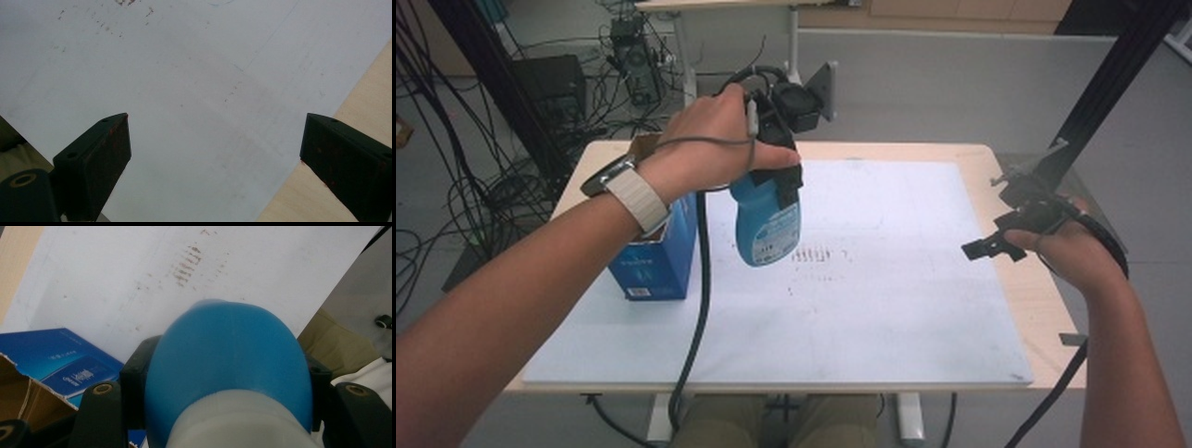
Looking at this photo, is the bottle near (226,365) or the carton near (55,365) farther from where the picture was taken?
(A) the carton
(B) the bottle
(A)
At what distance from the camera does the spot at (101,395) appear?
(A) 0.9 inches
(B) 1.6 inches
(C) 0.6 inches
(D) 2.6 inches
(D)
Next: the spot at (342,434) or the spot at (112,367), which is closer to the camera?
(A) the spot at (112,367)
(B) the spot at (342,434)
(B)
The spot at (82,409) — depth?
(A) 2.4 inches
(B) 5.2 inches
(A)
